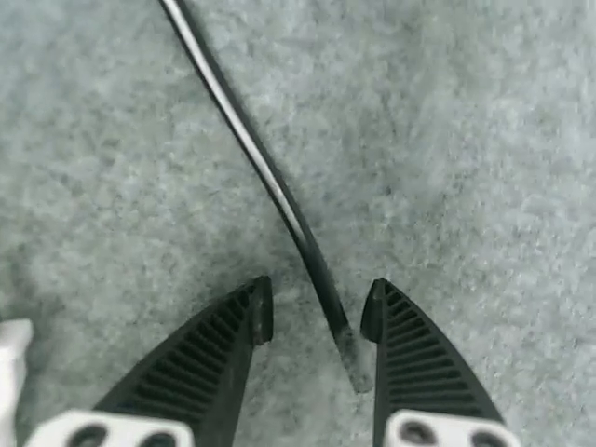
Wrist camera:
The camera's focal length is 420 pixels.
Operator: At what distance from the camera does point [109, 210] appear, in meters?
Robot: Somewhere near 0.109 m.
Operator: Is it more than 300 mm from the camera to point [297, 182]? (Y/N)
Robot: N
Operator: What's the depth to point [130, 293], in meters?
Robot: Close to 0.114 m.
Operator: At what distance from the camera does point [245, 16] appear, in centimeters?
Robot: It's roughly 11.0 cm from the lens.
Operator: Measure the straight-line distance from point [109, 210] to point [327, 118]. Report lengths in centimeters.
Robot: It's about 6.4 cm.
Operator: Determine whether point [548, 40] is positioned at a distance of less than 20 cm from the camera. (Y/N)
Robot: Y
